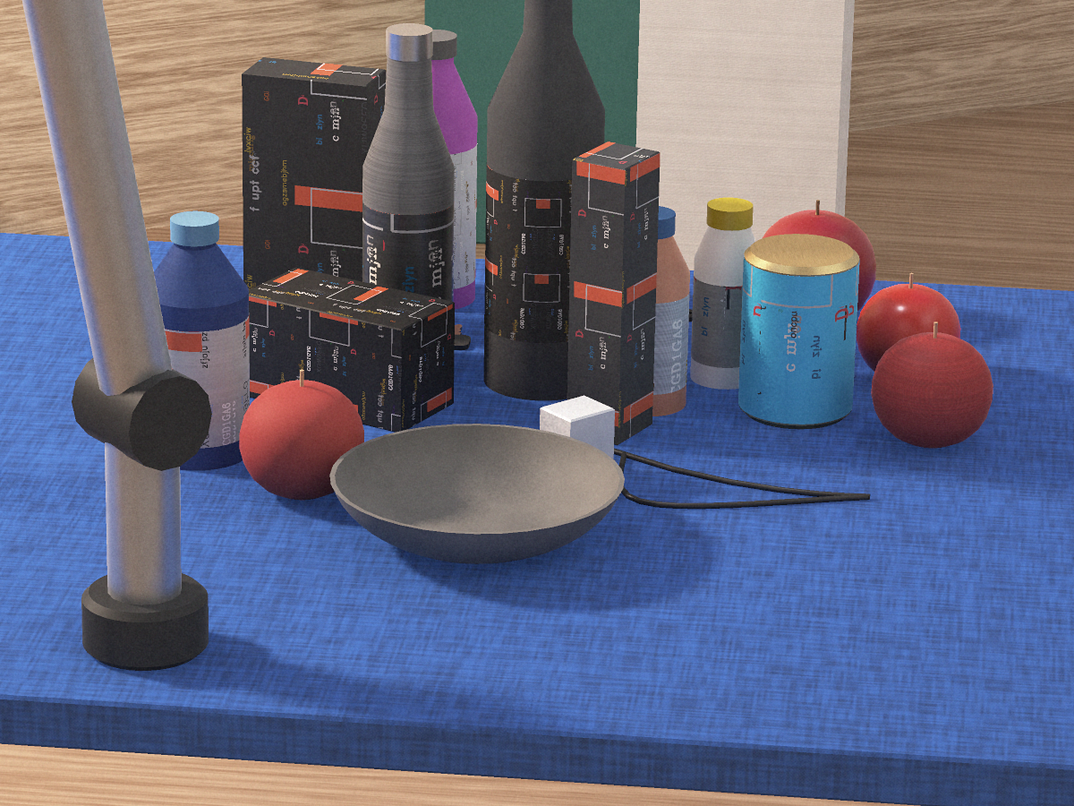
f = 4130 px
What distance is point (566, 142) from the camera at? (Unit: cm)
approx. 263cm
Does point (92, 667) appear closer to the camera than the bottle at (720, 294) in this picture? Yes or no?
yes
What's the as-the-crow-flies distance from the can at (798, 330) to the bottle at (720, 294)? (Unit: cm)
approx. 9cm
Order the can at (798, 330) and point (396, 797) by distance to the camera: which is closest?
the can at (798, 330)
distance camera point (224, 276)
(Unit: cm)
approx. 254cm
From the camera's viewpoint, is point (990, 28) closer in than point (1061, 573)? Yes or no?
no
